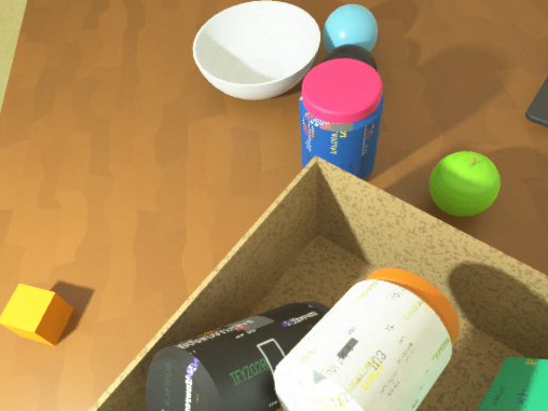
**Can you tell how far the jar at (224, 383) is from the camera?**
about 10.9 in

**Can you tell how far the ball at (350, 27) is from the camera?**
about 23.2 in

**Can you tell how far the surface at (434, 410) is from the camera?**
about 15.5 in

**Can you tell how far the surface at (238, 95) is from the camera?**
about 22.7 in

